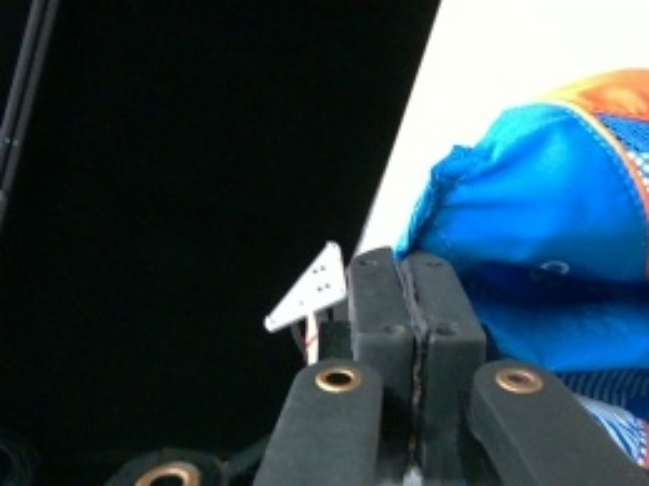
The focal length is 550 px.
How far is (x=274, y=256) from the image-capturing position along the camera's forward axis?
1.291 metres

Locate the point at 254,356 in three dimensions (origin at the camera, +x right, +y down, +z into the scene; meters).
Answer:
(-0.175, 0.289, 1.379)

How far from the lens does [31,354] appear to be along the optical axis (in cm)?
116.4

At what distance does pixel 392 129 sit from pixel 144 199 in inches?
22.55

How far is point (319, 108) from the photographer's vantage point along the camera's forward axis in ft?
3.923

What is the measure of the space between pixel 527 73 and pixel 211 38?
0.716 m

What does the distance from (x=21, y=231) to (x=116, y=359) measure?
0.352m

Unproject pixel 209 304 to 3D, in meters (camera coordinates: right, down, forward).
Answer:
(-0.266, 0.143, 1.277)

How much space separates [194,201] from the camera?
1.174 metres

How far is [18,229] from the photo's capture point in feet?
3.493

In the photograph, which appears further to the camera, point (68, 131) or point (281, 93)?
point (281, 93)

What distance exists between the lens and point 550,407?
6.5 centimetres

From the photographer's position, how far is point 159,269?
3.948ft

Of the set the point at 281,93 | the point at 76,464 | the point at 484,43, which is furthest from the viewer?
the point at 76,464

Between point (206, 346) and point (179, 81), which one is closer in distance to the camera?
point (179, 81)

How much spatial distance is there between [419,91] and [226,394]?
0.981 m

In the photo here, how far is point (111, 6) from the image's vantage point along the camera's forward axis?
39.25 inches

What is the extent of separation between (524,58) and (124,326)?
100.7cm

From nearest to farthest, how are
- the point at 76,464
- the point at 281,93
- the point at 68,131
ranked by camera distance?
the point at 68,131
the point at 281,93
the point at 76,464

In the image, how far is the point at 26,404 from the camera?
119.8 cm

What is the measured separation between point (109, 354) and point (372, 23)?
3.042ft

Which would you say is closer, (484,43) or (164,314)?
(484,43)

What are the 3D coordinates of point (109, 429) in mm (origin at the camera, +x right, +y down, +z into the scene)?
(-509, 443, 1298)
